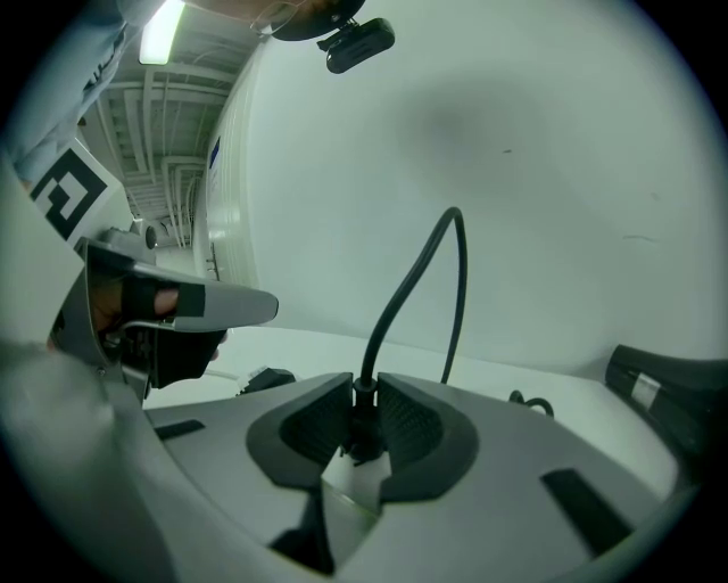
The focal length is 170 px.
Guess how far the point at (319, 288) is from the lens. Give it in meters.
0.346 meters.

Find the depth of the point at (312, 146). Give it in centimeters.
25.6 centimeters.

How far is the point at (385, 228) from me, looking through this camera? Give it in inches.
9.4 inches.

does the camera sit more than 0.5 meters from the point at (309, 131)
No.

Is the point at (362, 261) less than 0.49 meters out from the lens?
Yes.

